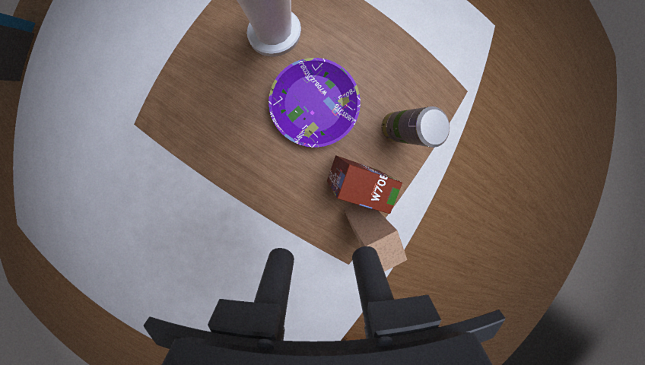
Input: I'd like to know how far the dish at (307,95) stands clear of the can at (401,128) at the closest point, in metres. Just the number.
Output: 0.050
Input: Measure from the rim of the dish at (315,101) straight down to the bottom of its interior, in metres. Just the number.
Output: 0.024
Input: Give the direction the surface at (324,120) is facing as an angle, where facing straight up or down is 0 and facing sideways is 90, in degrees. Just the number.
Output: 0
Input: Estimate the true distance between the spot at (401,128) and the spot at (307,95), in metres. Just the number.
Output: 0.161
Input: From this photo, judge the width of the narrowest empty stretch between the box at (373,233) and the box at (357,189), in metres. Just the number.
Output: 0.009
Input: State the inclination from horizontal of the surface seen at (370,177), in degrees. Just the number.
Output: 1
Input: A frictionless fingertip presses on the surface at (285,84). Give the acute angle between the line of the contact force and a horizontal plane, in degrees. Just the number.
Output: 40
